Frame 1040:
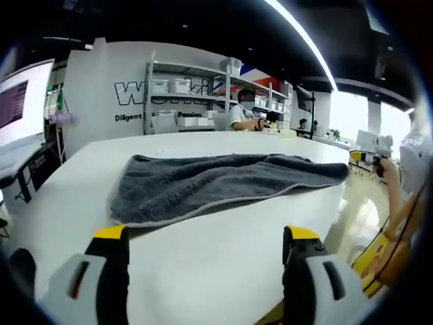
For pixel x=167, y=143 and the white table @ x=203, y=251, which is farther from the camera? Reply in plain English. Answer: Between pixel x=167, y=143 and the white table @ x=203, y=251, the object deeper in the scene is pixel x=167, y=143.
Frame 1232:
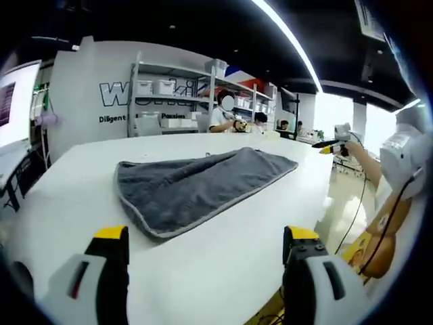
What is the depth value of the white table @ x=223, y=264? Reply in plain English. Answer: From the viewpoint of this photo, the white table @ x=223, y=264 is 15.1 cm away.
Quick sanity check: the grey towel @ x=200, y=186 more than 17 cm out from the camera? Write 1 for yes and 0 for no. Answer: 1
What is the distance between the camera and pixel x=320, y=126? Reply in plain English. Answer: From the lens, pixel x=320, y=126 is about 502.6 cm away.
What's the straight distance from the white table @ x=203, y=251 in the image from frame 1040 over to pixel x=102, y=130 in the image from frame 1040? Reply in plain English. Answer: The white table @ x=203, y=251 in the image from frame 1040 and pixel x=102, y=130 in the image from frame 1040 are 331.2 cm apart.
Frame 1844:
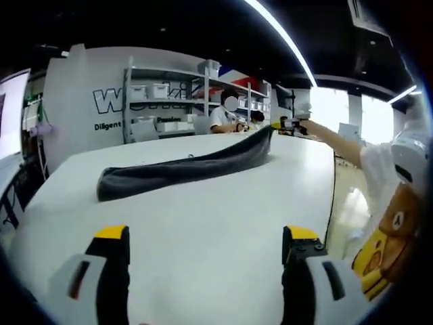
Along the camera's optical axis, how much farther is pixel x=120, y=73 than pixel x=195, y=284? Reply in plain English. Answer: Depth-wise, pixel x=120, y=73 exceeds pixel x=195, y=284 by 172.5 cm.
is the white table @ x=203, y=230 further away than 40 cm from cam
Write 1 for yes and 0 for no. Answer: 0
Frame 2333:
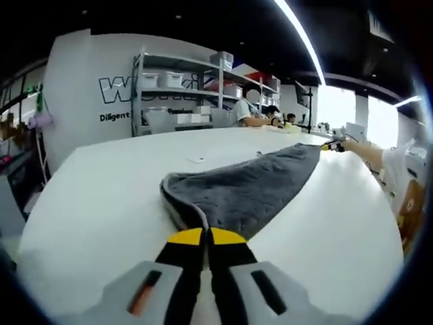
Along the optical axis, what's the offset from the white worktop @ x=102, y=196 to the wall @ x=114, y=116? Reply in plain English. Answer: The wall @ x=114, y=116 is farther from the camera than the white worktop @ x=102, y=196 by 164.1 cm.
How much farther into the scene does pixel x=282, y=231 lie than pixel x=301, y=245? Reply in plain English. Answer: The distance from the camera to pixel x=282, y=231 exceeds that to pixel x=301, y=245 by 2.8 cm.
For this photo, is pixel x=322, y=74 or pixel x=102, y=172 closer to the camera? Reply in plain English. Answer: Between pixel x=322, y=74 and pixel x=102, y=172, the one more in the foreground is pixel x=102, y=172.
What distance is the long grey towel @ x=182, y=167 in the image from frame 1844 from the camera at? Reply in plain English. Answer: Relative to the camera, the long grey towel @ x=182, y=167 in the image from frame 1844 sits at a depth of 38.2 cm.
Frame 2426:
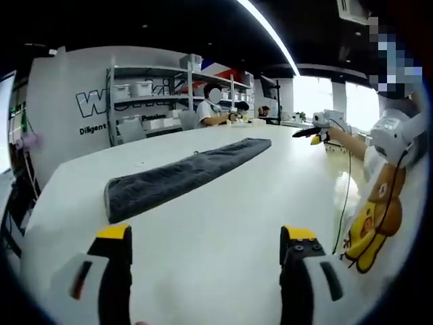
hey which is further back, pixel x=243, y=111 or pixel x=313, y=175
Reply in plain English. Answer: Measured from the camera, the farther of pixel x=243, y=111 and pixel x=313, y=175 is pixel x=243, y=111.
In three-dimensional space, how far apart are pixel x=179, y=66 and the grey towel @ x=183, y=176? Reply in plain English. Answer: distance from pixel x=179, y=66 to the grey towel @ x=183, y=176 is roughly 355.9 cm
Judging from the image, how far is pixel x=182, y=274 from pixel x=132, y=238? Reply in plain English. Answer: Taking depth into account, pixel x=182, y=274 and pixel x=132, y=238 are 10.1 cm apart.
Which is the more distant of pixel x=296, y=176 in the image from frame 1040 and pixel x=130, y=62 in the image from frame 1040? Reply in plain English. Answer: Of pixel x=296, y=176 in the image from frame 1040 and pixel x=130, y=62 in the image from frame 1040, the one farther from the camera is pixel x=130, y=62 in the image from frame 1040.
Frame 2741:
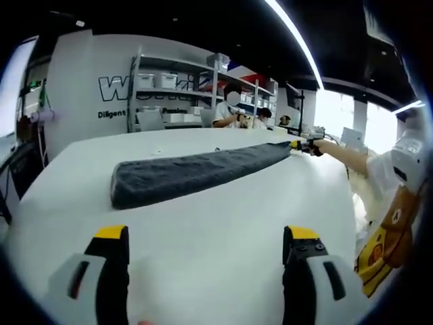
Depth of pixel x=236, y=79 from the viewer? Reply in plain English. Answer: Pixel x=236, y=79 appears at a camera distance of 291.0 cm.
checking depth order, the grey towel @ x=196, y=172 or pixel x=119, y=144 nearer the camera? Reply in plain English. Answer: Of the grey towel @ x=196, y=172 and pixel x=119, y=144, the shallower in depth is the grey towel @ x=196, y=172.
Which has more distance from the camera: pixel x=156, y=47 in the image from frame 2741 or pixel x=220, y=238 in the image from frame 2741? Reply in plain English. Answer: Given pixel x=220, y=238 in the image from frame 2741 and pixel x=156, y=47 in the image from frame 2741, the farther one from the lens is pixel x=156, y=47 in the image from frame 2741.
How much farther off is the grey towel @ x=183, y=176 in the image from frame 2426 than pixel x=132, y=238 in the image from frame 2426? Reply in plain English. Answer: The grey towel @ x=183, y=176 in the image from frame 2426 sits deeper in the scene than pixel x=132, y=238 in the image from frame 2426, by 17.4 cm.
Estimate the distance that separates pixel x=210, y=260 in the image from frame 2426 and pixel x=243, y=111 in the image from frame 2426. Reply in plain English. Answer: Between pixel x=210, y=260 in the image from frame 2426 and pixel x=243, y=111 in the image from frame 2426, the distance is 260.7 cm.
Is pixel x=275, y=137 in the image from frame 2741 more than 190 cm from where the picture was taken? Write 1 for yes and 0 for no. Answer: 0
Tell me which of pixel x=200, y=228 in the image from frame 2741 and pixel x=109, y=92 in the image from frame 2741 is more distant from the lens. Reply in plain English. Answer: Between pixel x=200, y=228 in the image from frame 2741 and pixel x=109, y=92 in the image from frame 2741, the more distant from the lens is pixel x=109, y=92 in the image from frame 2741.
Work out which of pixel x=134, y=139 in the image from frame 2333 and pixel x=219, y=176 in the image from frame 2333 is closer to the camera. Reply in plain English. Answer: Of pixel x=134, y=139 in the image from frame 2333 and pixel x=219, y=176 in the image from frame 2333, the camera is closer to pixel x=219, y=176 in the image from frame 2333.
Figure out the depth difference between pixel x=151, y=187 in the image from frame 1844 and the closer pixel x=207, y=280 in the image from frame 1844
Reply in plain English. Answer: The camera's distance to pixel x=151, y=187 in the image from frame 1844 is greater than its distance to pixel x=207, y=280 in the image from frame 1844 by 20.1 cm.
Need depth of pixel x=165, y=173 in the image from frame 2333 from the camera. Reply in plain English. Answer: The distance from the camera to pixel x=165, y=173 in the image from frame 2333 is 32.5 cm.
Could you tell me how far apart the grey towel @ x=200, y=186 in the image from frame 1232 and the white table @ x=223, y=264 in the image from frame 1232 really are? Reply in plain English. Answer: As the crow flies, the grey towel @ x=200, y=186 in the image from frame 1232 to the white table @ x=223, y=264 in the image from frame 1232 is 20.0 cm.
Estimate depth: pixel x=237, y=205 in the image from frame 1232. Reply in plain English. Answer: From the lens, pixel x=237, y=205 in the image from frame 1232 is about 28.6 cm away.
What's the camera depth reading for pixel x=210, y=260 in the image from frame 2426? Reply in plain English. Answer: Along the camera's viewing axis, pixel x=210, y=260 in the image from frame 2426 is 14.9 cm out.
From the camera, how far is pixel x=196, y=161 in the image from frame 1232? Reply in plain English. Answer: The depth of pixel x=196, y=161 in the image from frame 1232 is 47.9 cm.
